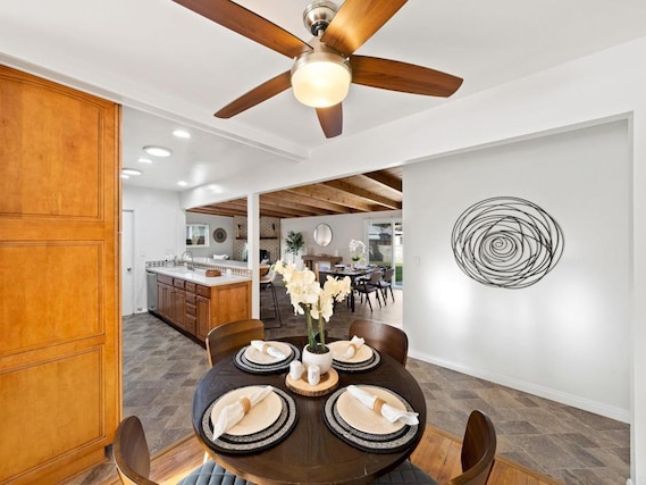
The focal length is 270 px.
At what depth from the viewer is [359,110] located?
2.39 metres

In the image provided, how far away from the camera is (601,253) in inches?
91.7

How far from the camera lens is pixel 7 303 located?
1.38 m

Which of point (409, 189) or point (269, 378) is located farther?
point (409, 189)

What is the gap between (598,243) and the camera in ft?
7.65

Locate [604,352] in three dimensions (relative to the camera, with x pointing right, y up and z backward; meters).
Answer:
(2.30, -0.90, -2.32)

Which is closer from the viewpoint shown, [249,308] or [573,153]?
[573,153]

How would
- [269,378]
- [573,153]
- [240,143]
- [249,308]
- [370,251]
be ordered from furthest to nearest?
[370,251] → [249,308] → [240,143] → [573,153] → [269,378]

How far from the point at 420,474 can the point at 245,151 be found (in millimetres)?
3257

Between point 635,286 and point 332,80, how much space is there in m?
2.02

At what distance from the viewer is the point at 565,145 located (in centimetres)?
241

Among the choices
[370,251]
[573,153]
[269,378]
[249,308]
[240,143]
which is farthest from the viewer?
[370,251]

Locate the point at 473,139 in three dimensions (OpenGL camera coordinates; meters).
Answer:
(1.18, 0.81, -2.18)

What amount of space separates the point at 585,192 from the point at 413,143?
145 centimetres

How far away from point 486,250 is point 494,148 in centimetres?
101

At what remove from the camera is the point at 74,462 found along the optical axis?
5.19ft

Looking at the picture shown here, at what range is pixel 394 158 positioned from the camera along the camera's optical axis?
8.56ft

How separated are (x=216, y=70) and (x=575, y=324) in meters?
3.49

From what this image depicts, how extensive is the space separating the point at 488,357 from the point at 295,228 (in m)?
7.37

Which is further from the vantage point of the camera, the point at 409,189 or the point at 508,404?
the point at 409,189

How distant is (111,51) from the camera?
5.05 ft

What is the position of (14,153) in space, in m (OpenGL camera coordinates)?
(-1.70, 0.49, -1.39)

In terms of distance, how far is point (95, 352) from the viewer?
5.49 ft
